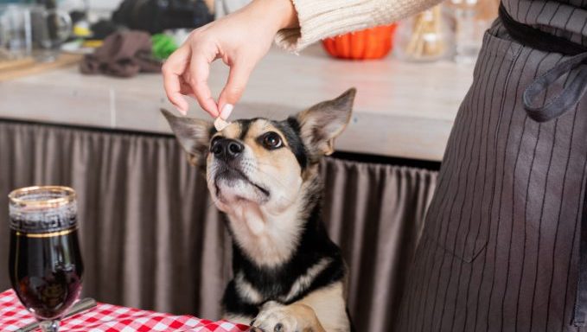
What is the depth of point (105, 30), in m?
2.73
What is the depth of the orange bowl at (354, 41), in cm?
227.7
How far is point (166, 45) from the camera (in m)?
2.25
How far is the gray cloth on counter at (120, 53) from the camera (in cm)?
211.3
